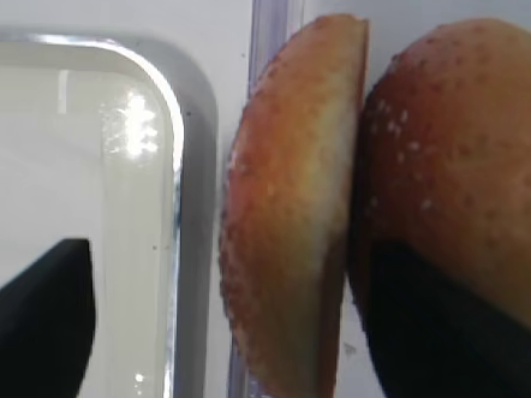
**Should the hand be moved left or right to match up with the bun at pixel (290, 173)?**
Right for the bun at pixel (290, 173).

